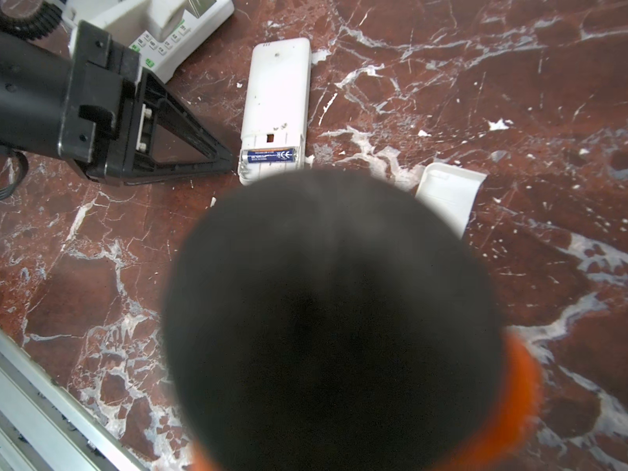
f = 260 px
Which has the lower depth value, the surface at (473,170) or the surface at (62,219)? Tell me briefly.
The surface at (473,170) is in front.

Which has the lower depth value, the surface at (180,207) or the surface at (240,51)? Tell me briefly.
The surface at (180,207) is in front.

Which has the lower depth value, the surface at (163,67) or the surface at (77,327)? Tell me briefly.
The surface at (77,327) is in front.

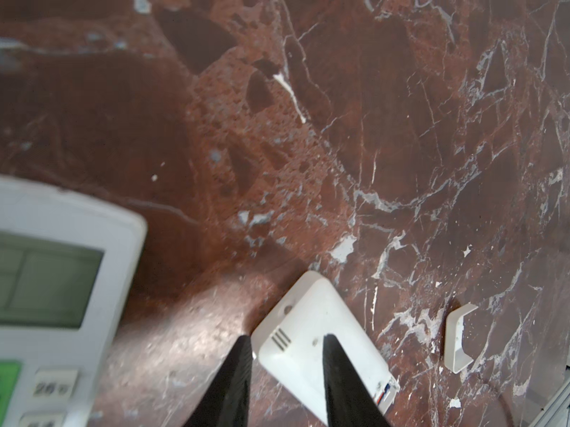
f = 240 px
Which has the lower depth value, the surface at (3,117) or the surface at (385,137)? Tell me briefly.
The surface at (3,117) is in front.

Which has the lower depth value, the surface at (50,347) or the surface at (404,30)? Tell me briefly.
The surface at (50,347) is in front.

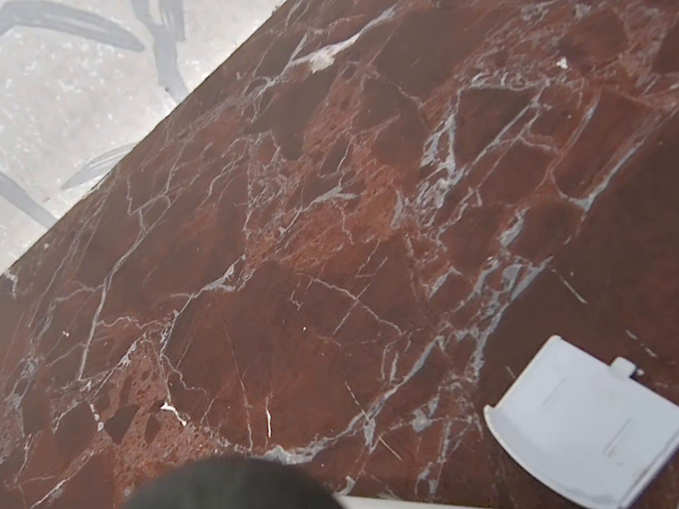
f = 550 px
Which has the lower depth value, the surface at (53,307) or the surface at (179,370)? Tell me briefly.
The surface at (179,370) is in front.

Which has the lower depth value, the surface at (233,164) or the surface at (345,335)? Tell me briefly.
The surface at (345,335) is in front.

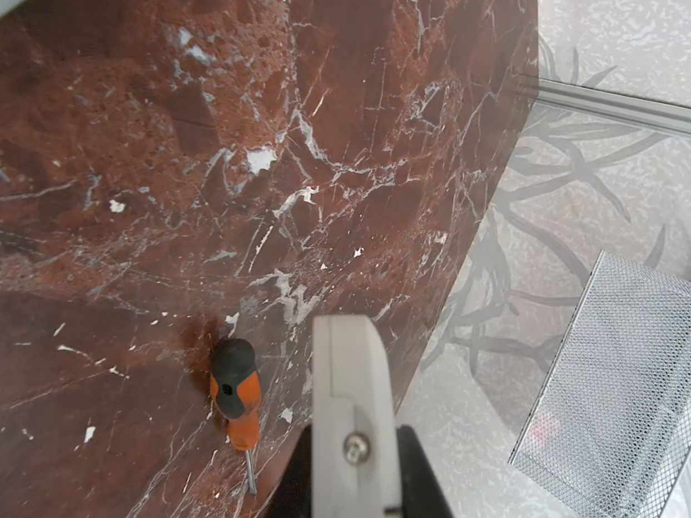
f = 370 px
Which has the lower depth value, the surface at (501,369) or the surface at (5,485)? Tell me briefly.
The surface at (5,485) is in front.

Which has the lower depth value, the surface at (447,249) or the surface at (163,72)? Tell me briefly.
The surface at (163,72) is in front.

